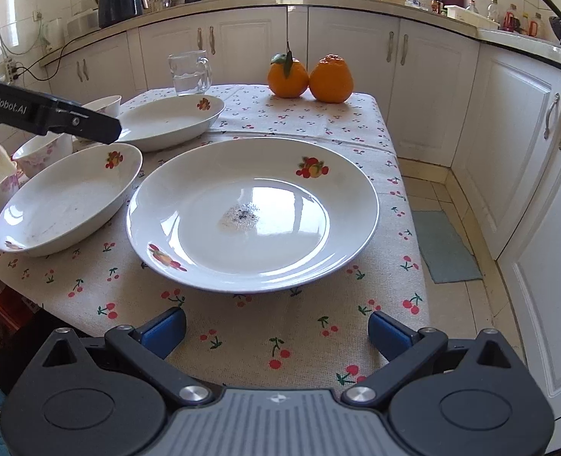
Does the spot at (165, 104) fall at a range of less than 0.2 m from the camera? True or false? False.
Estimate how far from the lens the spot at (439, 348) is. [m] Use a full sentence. The distance between the camera and the spot at (439, 348) comes out to 0.072 m.
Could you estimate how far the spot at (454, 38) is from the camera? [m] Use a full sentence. Along the camera's viewing axis, the spot at (454, 38) is 0.829 m out.
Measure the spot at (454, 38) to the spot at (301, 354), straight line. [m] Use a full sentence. The real-world distance between the spot at (454, 38) and the spot at (301, 354) is approximately 1.332 m.
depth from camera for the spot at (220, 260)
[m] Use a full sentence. The camera is separated from the spot at (220, 260) by 0.188 m.
